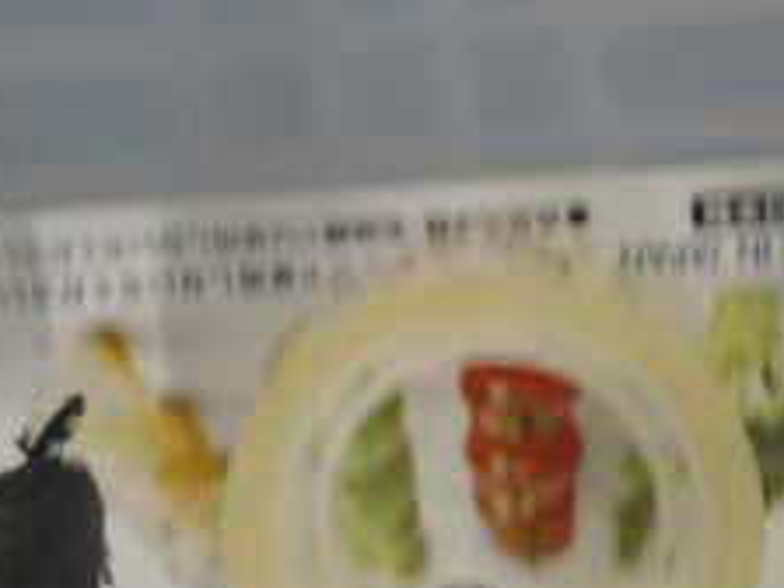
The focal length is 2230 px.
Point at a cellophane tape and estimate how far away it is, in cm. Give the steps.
Location: (498, 523)
Edges: (225, 525), (761, 525)
Apparent span = 761 − 225 = 536 px
Actual span ≈ 4.4 cm
Depth = focal length × actual span ÷ apparent span = 2230 × 4.4 ÷ 536 = 18.3 cm
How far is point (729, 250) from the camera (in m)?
0.181
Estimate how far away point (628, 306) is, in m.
0.181
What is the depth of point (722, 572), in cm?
18.4
